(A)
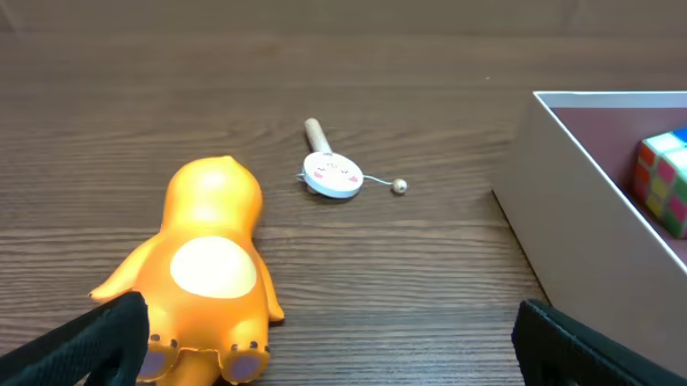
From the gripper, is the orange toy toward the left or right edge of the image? left
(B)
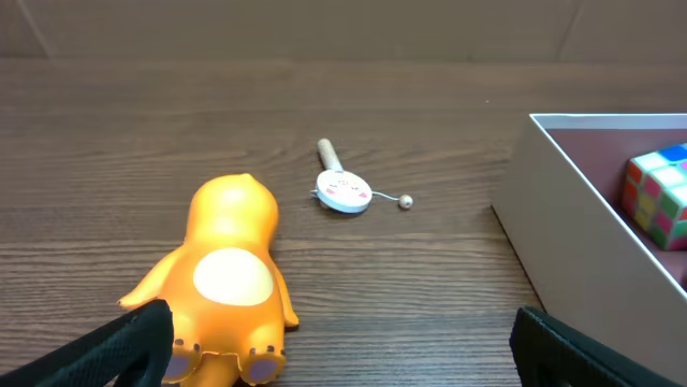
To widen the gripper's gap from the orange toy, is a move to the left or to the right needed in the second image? right
